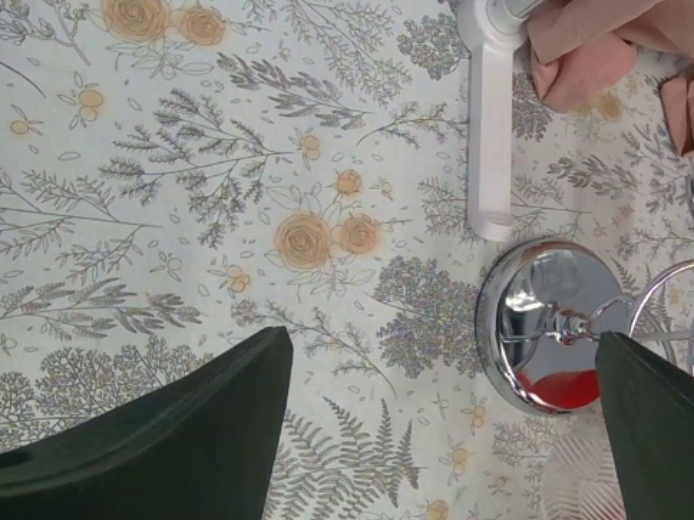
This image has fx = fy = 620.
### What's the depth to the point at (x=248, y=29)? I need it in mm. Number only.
449

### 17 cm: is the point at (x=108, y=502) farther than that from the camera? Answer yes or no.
No

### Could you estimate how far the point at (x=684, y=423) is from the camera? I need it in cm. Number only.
8.7

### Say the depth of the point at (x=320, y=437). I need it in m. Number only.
0.430

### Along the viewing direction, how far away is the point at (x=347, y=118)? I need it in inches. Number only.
18.3

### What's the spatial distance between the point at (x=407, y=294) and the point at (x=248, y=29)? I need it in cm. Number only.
21.9

